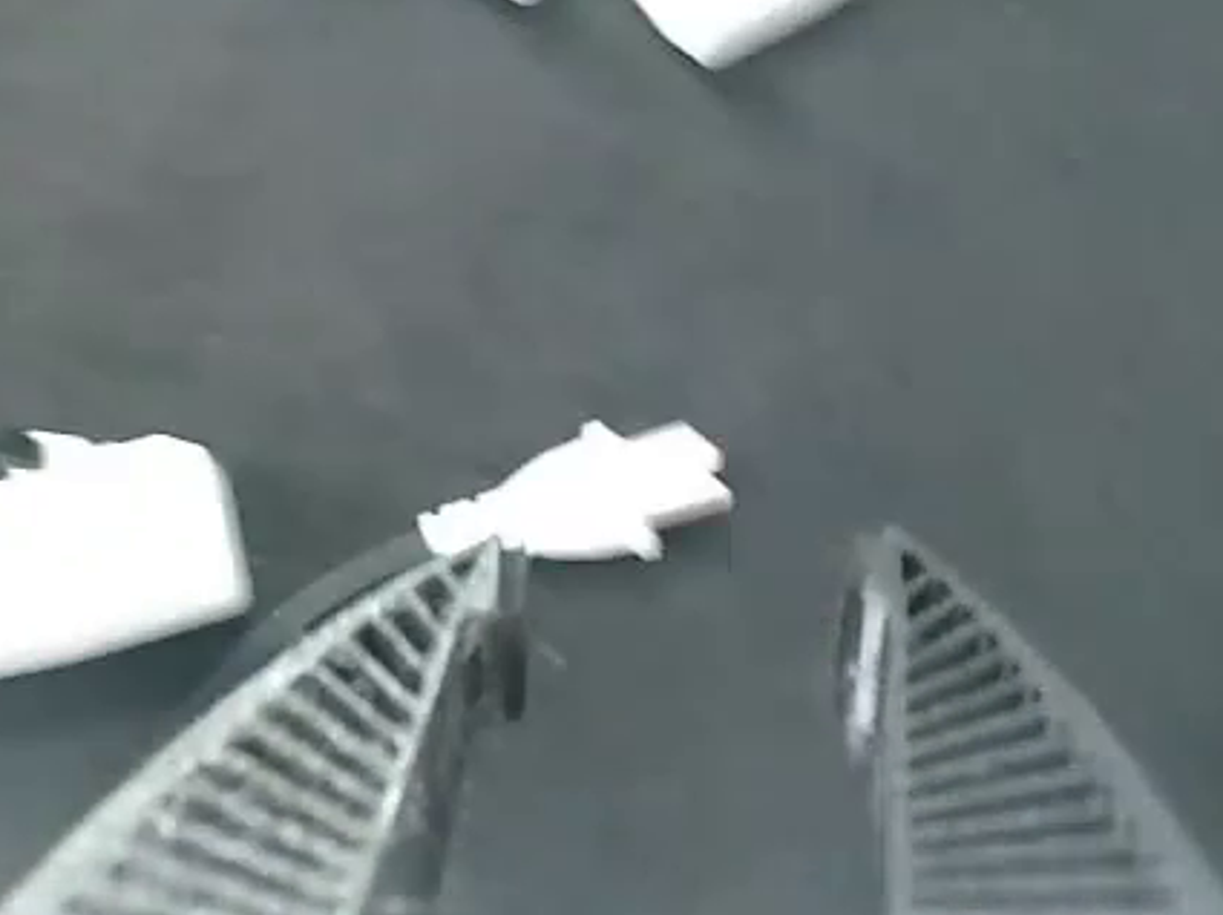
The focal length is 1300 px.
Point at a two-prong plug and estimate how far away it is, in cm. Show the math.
Pixel: (576, 490)
Endpoints: (575, 438), (575, 559)
Size in pixels = 559 - 438 = 121 px
Actual size ≈ 2.3 cm
Depth = focal length × actual size / size in pixels = 1300 × 2.3 / 121 = 24.7 cm
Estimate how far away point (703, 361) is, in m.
0.255
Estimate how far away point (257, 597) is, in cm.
23.4
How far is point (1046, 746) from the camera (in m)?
0.097
